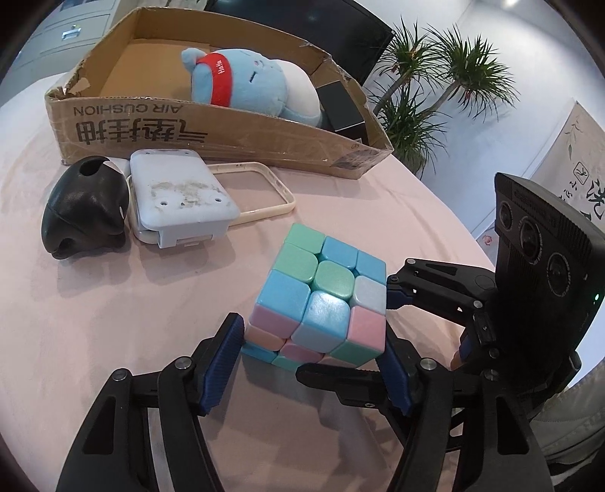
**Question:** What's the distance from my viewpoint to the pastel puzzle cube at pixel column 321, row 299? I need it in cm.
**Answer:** 9.1 centimeters

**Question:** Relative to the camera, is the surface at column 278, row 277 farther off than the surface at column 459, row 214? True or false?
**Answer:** false

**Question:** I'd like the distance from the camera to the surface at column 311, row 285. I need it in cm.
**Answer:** 9.8 centimeters

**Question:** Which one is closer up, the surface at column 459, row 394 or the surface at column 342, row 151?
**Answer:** the surface at column 459, row 394

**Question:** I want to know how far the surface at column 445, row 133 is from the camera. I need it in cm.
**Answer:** 140.6 centimeters

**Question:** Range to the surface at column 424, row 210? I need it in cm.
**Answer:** 44.5 centimeters

